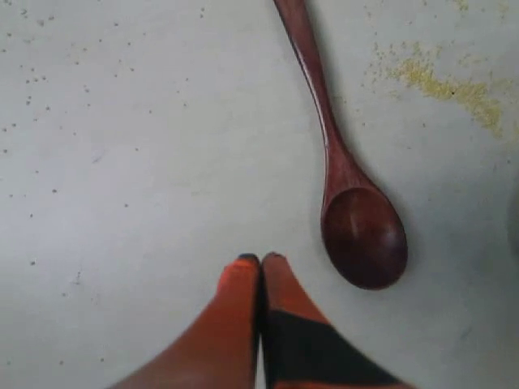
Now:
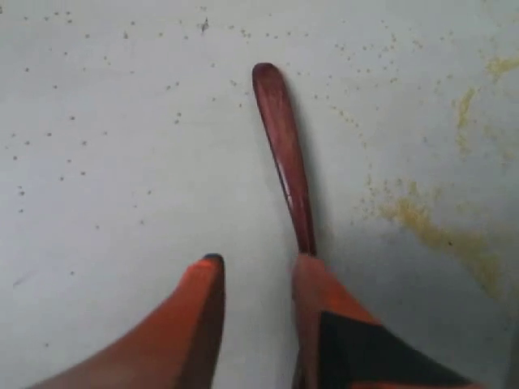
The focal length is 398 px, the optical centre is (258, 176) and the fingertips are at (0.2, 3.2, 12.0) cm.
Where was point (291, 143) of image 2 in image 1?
[301, 18]
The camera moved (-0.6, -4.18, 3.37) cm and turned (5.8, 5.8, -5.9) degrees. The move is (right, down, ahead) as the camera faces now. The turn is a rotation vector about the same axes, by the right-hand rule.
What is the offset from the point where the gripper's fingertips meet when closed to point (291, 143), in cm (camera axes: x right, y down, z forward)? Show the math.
Match in image 1: (301, 18)
Lens distortion: small
Without the rotation = (301, 18) rotated by (-5.8, -5.8, 5.9) degrees = (273, 67)
Disparity in y = 67 - 143 = -76 px
Pixels from centre = 67 - 176 = -109 px
Depth = (focal length * move down - pixels from centre * move ahead) / disparity = (398 * (-4.18) - (-109) * 3.37) / (-76) = (-1663.64 - (-367.33)) / (-76) = -1296.31 / (-76) = 17.1 cm
Right of the camera = (x - centre x) * depth / focal length = (291 - 258) * 17.1 / 398 = 1.4 cm
Down from the camera = (y - centre y) * depth / focal length = (143 - 176) * 17.1 / 398 = -1.4 cm
Offset = (right, down, depth) - fingertips = (1.4, -1.4, 17.1) - (0.2, 3.2, 12.0) = (1.2, -4.6, 5.1) cm
Is that point where the fingertips would close? no
